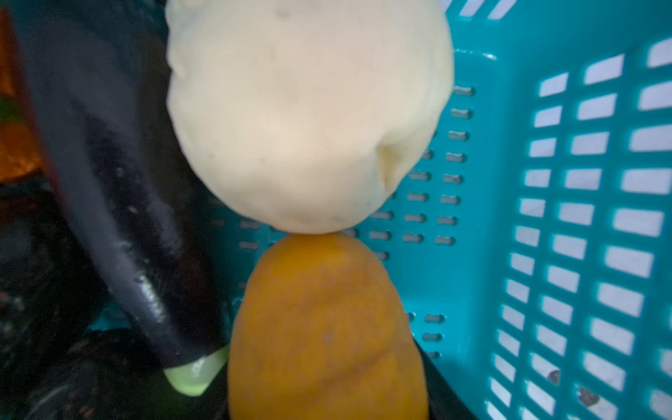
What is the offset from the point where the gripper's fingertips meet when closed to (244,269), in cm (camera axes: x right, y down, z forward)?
(-3.9, -2.4, 1.6)

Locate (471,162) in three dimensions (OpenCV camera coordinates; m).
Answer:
(0.064, -0.019, 0.106)

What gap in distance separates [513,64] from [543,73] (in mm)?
13

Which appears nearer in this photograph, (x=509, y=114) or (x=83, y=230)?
(x=83, y=230)

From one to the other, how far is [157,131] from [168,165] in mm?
10

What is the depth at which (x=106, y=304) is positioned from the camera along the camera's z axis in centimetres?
11.0

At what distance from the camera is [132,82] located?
0.235ft

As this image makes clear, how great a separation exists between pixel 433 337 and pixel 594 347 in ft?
0.189

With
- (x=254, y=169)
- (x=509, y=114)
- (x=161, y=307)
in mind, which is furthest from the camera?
(x=509, y=114)

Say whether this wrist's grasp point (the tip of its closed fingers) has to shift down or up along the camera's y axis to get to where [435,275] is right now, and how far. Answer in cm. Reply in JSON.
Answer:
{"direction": "up", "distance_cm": 2.1}

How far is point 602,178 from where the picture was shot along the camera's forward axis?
0.072 meters

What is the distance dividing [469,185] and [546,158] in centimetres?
2.7

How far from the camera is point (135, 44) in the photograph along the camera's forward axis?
0.237ft

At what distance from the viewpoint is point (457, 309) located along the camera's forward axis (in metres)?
0.112

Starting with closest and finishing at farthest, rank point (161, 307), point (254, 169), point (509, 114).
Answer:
point (254, 169)
point (161, 307)
point (509, 114)

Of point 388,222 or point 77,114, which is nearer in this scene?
point 77,114

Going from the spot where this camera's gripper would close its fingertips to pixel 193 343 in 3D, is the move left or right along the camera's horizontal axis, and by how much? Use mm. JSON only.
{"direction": "left", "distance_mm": 48}

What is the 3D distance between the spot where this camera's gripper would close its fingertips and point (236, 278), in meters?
0.050

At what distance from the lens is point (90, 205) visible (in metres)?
0.070

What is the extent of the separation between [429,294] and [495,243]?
3.6 centimetres

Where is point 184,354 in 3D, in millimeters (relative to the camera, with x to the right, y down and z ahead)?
(-52, 49, 84)

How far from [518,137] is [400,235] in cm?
6.1

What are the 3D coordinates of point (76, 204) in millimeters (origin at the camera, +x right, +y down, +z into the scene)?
(-76, -1, 70)

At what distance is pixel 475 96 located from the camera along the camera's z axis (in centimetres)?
10.4

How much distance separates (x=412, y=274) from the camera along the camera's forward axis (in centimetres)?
11.1

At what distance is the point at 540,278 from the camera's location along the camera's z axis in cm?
8.7
